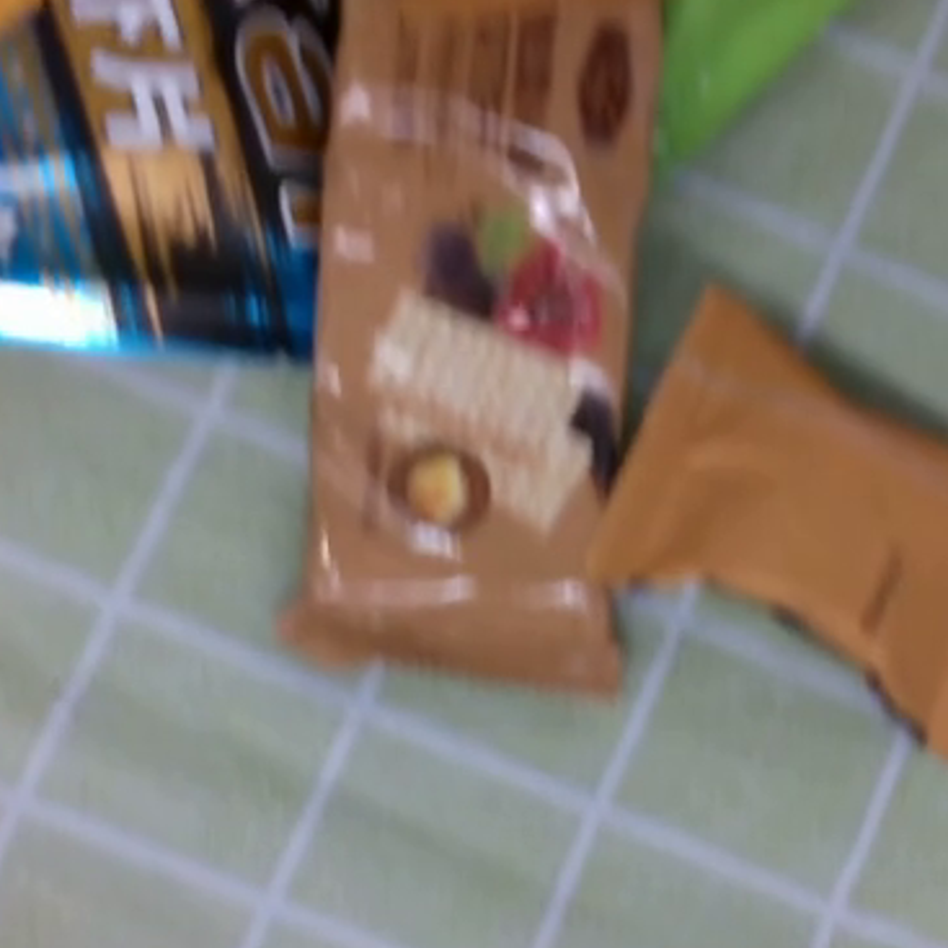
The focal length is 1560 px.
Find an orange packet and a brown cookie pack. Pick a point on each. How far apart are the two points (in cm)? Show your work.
Orange packet: pixel (848, 541), depth ~ 26.6 cm
Brown cookie pack: pixel (474, 396), depth ~ 26.2 cm
Offset across the image ~ 6.8 cm
Depth offset = 26.6 - 26.2 = 0.4 cm
Total distance = sqrt(offset across the image**2 + depth offset**2) = sqrt(6.8**2 + 0.4**2) = 6.8 cm
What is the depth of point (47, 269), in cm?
25.9
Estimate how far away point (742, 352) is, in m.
0.27
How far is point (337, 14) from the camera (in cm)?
26.8
